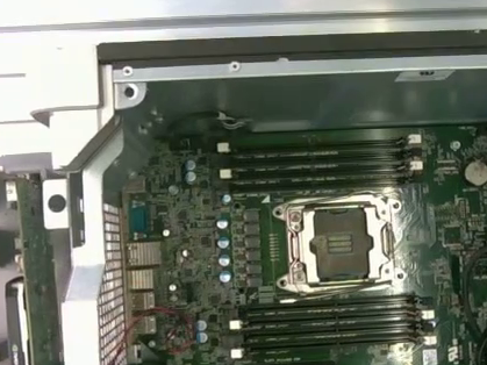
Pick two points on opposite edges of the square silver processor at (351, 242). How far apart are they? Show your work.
True size ≈ 8.3 cm
Edge pixels: (289, 246), (394, 240)
Size in the image = √((394 - 289)² + (246 - 240)²) = 105 px
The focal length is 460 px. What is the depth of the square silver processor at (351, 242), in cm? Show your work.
Depth = focal length · true size / size in the image = 460 · 8.3 / 105 = 36.4 cm
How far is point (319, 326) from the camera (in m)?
0.360
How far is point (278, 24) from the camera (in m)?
0.385
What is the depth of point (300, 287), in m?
0.360
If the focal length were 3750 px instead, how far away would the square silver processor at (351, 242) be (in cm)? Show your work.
Depth = focal length · true size / size in the image = 3750 · 8.3 / 105 = 296.4 cm
